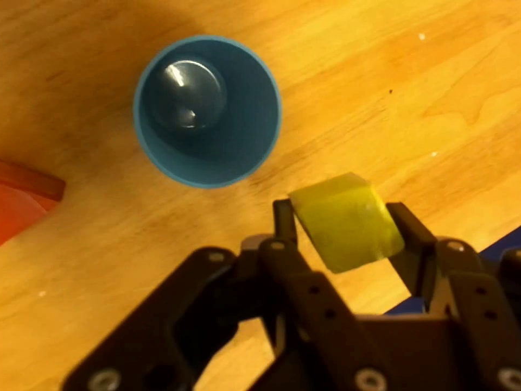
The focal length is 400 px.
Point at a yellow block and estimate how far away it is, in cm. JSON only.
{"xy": [350, 225], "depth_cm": 15.0}
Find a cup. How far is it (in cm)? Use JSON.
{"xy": [253, 114], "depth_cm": 23.8}
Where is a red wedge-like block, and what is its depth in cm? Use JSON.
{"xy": [14, 201], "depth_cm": 22.5}
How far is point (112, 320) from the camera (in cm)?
30.0
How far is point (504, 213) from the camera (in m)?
0.408
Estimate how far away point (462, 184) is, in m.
0.374
